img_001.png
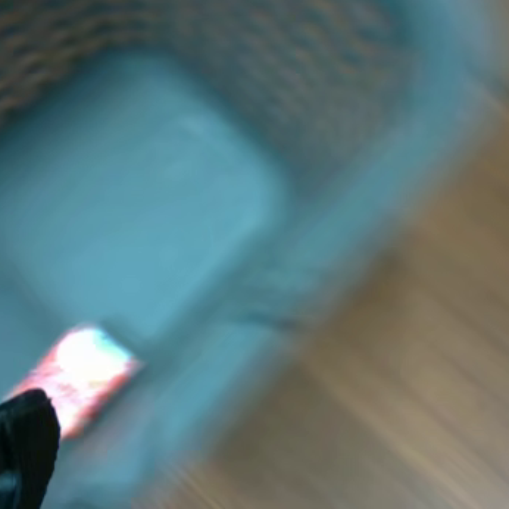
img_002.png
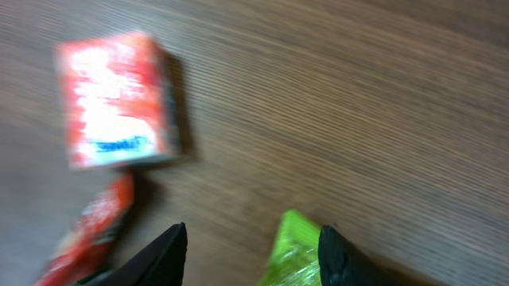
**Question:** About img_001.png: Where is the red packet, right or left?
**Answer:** Left

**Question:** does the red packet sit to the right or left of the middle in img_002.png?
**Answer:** Left

